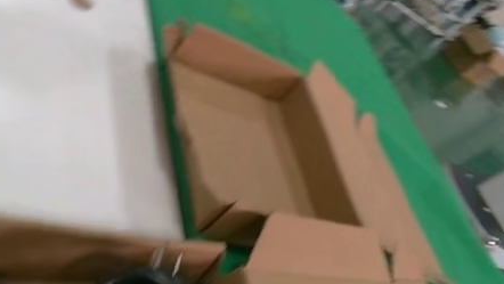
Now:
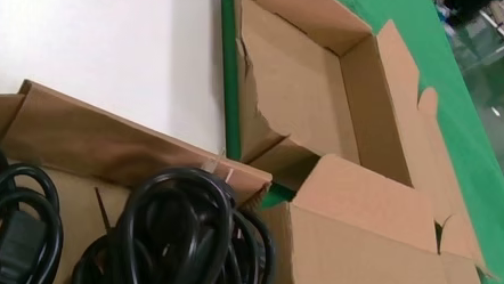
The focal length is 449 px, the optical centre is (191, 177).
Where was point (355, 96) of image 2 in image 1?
[296, 138]
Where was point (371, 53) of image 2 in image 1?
[305, 95]
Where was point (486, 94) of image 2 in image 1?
[428, 88]
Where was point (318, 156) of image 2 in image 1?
[265, 217]
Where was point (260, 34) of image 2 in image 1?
[198, 98]
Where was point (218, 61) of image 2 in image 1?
[162, 132]
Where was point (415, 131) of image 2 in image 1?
[358, 160]
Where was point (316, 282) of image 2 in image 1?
out of view
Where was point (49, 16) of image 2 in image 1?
out of view
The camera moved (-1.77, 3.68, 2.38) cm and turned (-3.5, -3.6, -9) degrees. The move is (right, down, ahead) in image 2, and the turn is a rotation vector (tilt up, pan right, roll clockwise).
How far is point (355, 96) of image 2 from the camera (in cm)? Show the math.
Same point in image 1: (296, 138)
Lens distortion: small
Corrected for the turn = (296, 138) rotated by (3.5, 3.6, 9) degrees = (334, 129)
Shift in y = 129 - 96 = 33 px
Pixels from centre = 129 - 177 = -48 px
Depth = (focal length * move down - pixels from centre * move ahead) / shift = (449 * 3.68 - (-48) * 2.38) / 33 = (1652.32 - (-114.24)) / 33 = 1766.56 / 33 = 53.5 cm
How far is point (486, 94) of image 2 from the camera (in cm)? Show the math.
Same point in image 1: (428, 88)
Lens distortion: small
Corrected for the turn = (428, 88) rotated by (3.5, 3.6, 9) degrees = (482, 98)
Shift in x = 482 - 486 = -4 px, too small to triangulate
Estimated depth ≈ 372.9 cm
